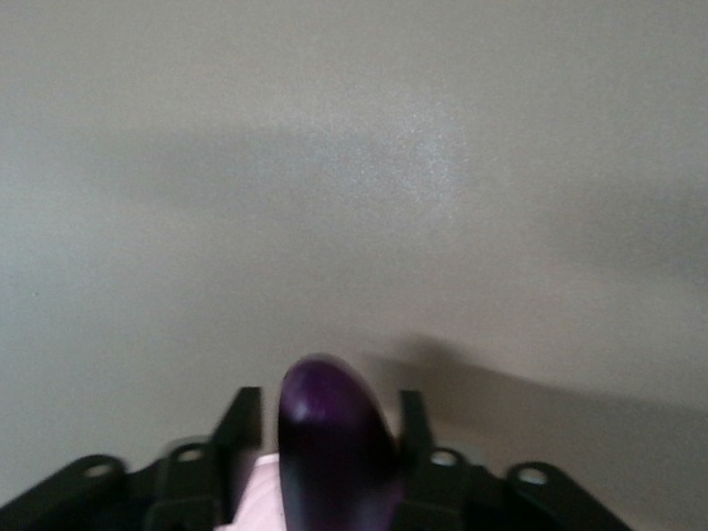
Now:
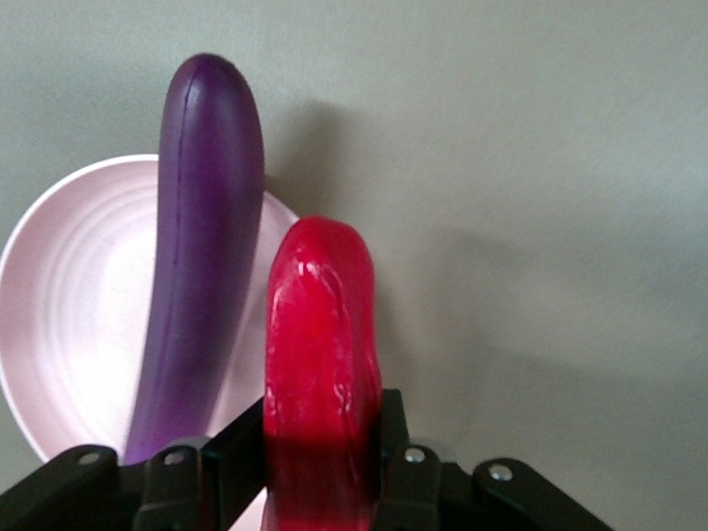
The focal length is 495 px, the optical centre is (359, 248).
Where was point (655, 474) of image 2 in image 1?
out of view
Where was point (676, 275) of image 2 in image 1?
out of view
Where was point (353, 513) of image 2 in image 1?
moved
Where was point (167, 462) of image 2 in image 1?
on the gripper
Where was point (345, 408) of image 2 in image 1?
moved
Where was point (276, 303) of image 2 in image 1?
moved
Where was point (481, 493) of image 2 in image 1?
on the gripper
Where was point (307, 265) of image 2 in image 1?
moved
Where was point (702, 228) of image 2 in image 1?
out of view
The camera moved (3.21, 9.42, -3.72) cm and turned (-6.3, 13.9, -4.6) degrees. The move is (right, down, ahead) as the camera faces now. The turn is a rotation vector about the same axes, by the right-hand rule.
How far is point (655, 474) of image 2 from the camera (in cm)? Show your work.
In image 1: out of view, so can't triangulate
Estimated depth ≈ 22.9 cm
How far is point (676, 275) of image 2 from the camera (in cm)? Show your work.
In image 1: out of view, so can't triangulate
Estimated depth ≈ 21.1 cm
